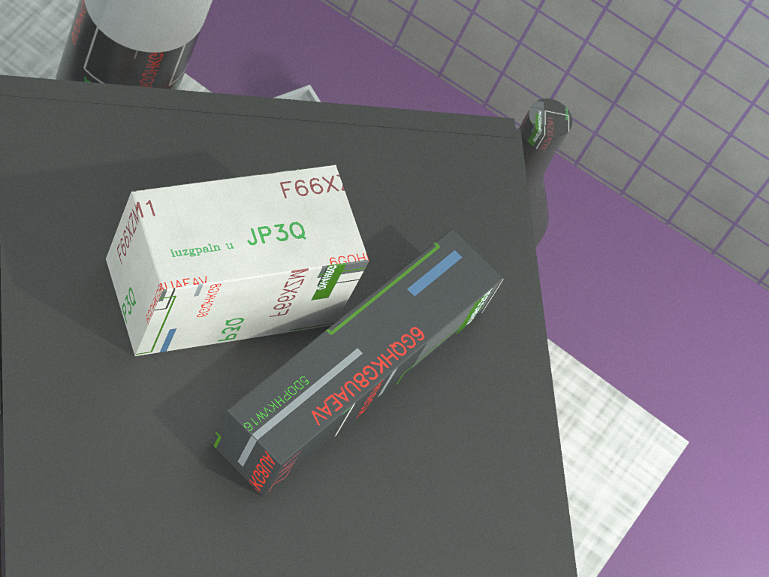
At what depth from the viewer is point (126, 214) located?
4.850 feet

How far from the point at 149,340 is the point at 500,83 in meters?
0.897

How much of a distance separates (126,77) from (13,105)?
343mm

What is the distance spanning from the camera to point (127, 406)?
1.485 metres

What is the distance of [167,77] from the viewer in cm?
191.4

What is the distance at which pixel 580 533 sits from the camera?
1.961 metres

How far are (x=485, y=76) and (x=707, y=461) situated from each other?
46.8 cm

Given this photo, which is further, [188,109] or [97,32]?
[97,32]

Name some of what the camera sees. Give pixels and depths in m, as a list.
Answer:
- box (235, 258): 1.461 m

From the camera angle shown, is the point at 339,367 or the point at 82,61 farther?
the point at 82,61

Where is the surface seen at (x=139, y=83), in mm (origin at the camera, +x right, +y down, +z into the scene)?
(-174, -146, 1906)

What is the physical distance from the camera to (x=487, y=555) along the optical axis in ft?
4.925

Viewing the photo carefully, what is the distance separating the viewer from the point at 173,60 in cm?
189.5

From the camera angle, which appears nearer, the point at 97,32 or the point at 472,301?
the point at 472,301

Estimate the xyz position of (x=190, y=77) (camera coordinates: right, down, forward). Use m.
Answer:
(-0.149, -0.162, 2.063)

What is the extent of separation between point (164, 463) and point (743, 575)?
65.0 cm

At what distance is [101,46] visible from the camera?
188.3 centimetres

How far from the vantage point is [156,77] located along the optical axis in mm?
1905
